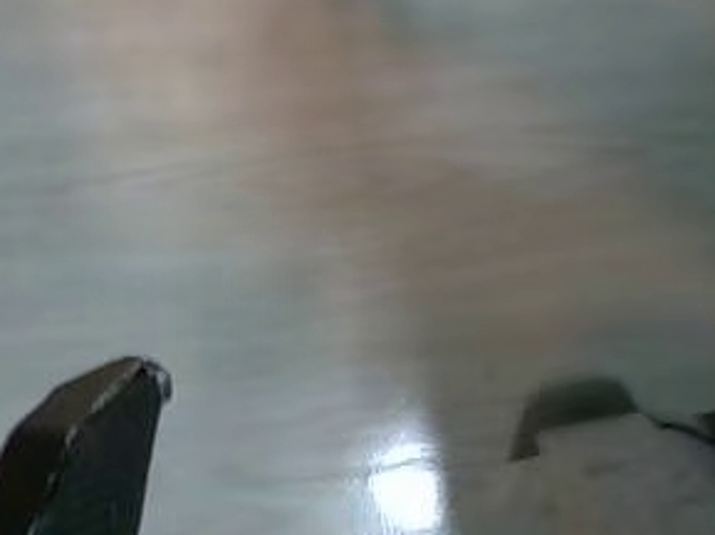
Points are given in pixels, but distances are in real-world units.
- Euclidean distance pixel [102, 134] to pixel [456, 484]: 287 millimetres
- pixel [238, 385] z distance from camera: 586 millimetres
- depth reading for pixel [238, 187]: 581 millimetres
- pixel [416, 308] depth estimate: 579 millimetres
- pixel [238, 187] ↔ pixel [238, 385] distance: 114 millimetres
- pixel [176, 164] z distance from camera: 582 millimetres
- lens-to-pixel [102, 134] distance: 583 millimetres
